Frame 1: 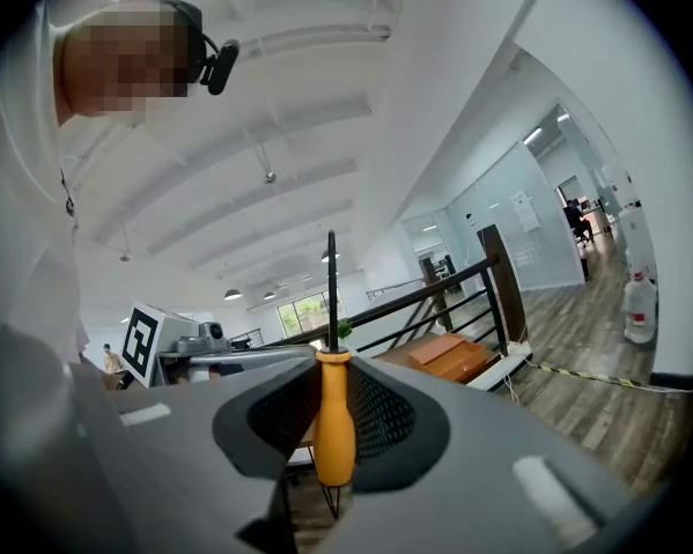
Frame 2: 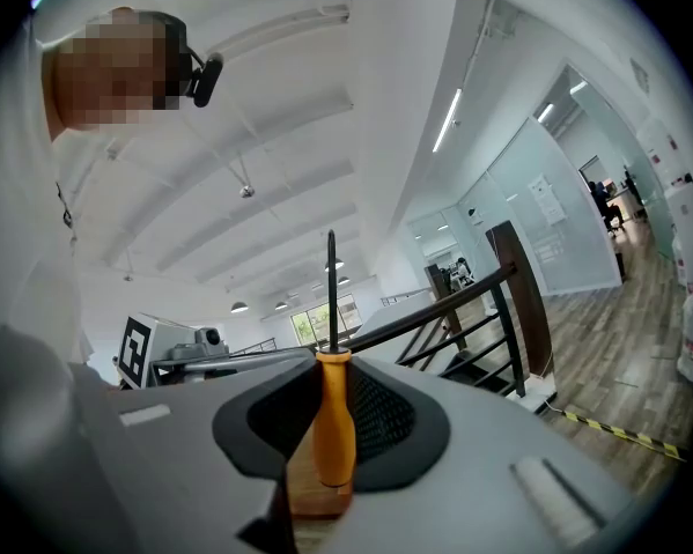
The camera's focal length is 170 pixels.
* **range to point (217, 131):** 1.60 m
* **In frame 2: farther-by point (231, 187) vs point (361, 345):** 1.76 m
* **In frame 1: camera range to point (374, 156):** 2.90 m
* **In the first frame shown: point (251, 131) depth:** 1.93 m
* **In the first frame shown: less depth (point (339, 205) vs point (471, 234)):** point (471, 234)
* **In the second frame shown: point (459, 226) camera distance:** 3.82 m
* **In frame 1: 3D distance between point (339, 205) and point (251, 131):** 3.32 m
